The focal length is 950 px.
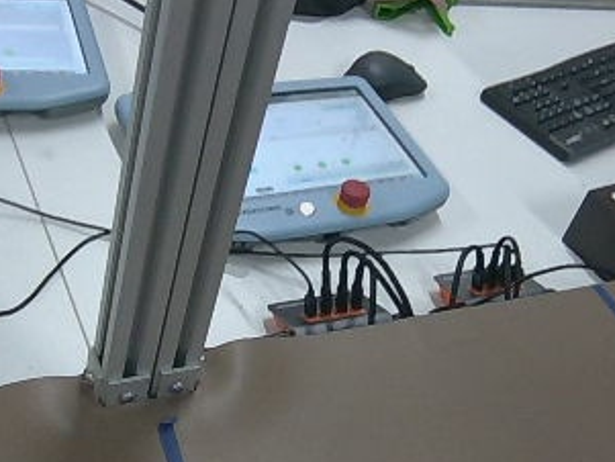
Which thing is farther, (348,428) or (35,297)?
(35,297)

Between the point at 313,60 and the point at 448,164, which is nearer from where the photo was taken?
the point at 448,164

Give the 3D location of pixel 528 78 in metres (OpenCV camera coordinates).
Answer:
(0.284, -0.196, 1.235)

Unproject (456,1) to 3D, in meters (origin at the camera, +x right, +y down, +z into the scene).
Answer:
(0.213, -0.329, 1.378)

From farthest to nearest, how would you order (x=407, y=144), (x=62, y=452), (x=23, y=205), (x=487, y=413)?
(x=407, y=144)
(x=23, y=205)
(x=487, y=413)
(x=62, y=452)

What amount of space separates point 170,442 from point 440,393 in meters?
0.197

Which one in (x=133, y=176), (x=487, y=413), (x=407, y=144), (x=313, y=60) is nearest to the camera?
(x=133, y=176)

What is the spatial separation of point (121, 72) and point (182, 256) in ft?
1.900

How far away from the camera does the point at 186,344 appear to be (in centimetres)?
57.5

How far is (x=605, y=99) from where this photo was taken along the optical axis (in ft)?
4.070

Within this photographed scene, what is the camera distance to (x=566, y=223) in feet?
3.409

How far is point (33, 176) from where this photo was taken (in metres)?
0.889

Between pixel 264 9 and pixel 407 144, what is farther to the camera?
pixel 407 144

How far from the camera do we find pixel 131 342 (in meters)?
0.551

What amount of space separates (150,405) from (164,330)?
0.201 feet

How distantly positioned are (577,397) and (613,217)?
0.321 m

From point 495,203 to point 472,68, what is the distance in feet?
0.927

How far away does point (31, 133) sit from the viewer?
0.933 meters

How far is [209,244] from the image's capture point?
0.523 m

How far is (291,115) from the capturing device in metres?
1.016

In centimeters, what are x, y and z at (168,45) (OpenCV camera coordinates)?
(-6.1, -8.1, 42.0)

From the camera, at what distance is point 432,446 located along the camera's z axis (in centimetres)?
62.2

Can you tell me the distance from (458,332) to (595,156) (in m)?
0.528
